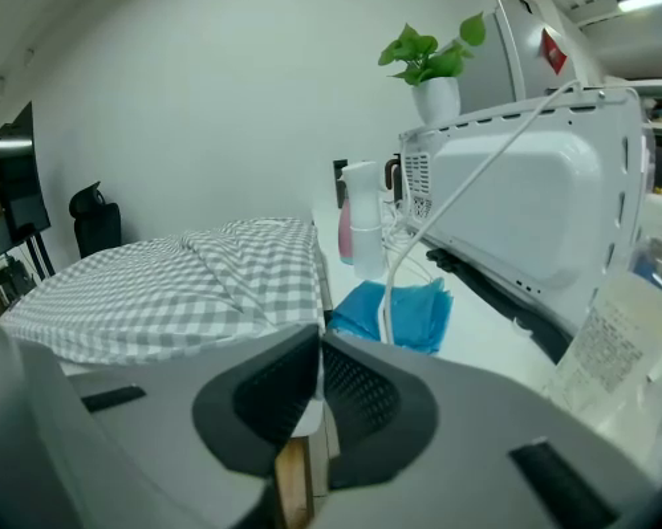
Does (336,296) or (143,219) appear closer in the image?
(336,296)

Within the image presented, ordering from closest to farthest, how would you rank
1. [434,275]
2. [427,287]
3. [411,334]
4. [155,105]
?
[411,334], [427,287], [434,275], [155,105]

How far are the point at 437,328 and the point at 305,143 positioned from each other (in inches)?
35.37

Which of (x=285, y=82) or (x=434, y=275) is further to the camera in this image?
(x=285, y=82)

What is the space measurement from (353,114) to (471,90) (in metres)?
0.524

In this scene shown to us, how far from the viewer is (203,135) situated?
0.718 meters

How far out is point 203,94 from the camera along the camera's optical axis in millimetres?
624

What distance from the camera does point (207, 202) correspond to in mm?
868

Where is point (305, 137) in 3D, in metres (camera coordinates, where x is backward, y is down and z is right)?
(-0.795, -0.585, -0.113)

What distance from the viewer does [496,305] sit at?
24.1cm

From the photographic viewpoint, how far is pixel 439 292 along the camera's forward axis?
23.6 centimetres

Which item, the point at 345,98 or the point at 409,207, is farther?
the point at 345,98

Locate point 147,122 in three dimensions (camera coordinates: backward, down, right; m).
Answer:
(-0.621, -0.697, -0.947)

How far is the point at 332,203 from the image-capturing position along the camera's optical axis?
3.139 ft

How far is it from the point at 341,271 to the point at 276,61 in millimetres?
988

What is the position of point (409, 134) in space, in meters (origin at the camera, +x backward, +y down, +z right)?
(-0.368, -0.281, 0.178)

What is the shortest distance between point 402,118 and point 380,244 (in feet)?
2.835

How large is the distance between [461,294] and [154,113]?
1.392 meters

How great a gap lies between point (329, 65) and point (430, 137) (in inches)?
30.56

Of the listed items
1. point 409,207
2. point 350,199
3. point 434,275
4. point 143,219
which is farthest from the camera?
point 143,219

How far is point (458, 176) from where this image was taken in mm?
253

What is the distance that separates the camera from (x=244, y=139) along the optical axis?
761mm

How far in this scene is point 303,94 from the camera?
700 mm
